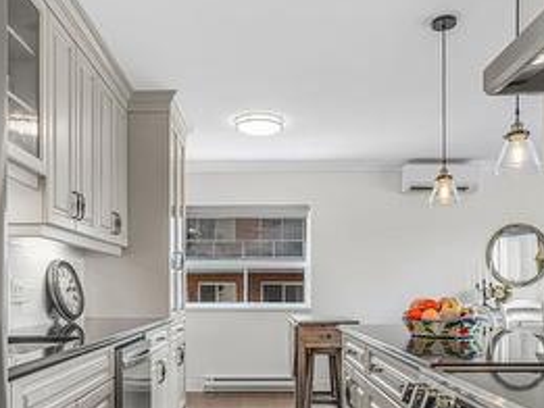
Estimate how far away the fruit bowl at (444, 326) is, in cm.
214.2
